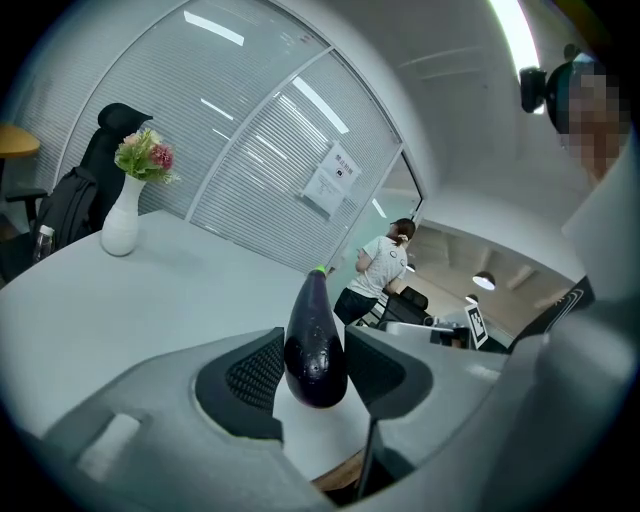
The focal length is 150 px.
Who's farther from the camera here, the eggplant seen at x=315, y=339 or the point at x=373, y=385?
the eggplant seen at x=315, y=339
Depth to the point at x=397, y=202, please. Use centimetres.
roughly 173.0 centimetres
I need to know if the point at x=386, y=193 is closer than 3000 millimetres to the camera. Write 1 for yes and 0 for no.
1
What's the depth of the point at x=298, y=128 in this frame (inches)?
roughly 32.1 inches
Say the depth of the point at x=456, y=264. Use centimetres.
roughly 413.5 centimetres
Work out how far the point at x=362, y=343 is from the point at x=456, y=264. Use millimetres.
roughly 6227 millimetres
